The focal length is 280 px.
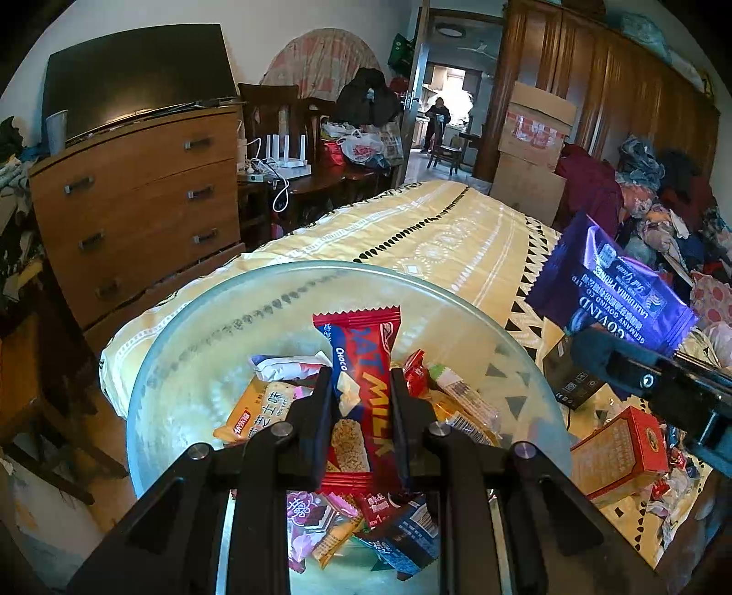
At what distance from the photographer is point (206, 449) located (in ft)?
0.209

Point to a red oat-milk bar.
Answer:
[361,366]

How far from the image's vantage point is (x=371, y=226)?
0.652 metres

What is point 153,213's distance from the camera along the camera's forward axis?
27.27 inches

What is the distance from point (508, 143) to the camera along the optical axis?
1.309m

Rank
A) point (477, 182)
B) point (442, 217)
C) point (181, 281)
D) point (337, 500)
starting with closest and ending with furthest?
1. point (337, 500)
2. point (442, 217)
3. point (181, 281)
4. point (477, 182)

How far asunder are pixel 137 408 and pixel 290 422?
0.438 feet

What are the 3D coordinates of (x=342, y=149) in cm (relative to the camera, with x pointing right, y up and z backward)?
(-14.2, 98.2, -159.1)

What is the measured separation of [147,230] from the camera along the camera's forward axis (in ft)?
2.295

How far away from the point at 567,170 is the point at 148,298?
2.129m

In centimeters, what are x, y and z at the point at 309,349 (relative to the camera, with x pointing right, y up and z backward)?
(-7.2, -5.7, -35.4)

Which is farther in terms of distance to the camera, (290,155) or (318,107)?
(318,107)

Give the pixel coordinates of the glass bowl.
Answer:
(192,330)

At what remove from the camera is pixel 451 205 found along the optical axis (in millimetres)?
922

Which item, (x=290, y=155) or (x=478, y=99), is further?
(x=478, y=99)

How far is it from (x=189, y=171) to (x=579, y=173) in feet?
6.224

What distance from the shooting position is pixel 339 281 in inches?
12.62

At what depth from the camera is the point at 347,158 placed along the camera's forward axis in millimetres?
1621

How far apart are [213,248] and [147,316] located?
29.43 inches
